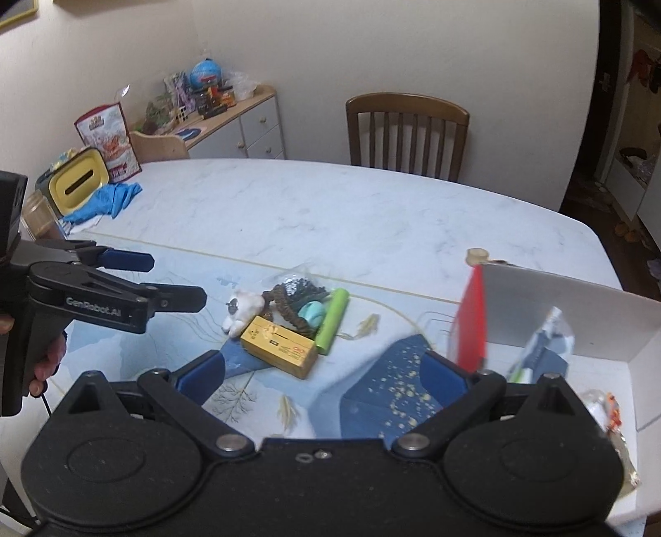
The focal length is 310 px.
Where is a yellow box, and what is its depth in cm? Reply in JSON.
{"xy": [281, 347], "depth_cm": 28.8}
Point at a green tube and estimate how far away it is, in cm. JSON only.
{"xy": [338, 302], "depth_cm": 34.1}
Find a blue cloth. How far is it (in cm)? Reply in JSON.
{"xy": [111, 198], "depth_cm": 56.6}
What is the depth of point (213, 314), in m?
0.362
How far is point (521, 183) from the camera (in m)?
1.058
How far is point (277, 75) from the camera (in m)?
1.046
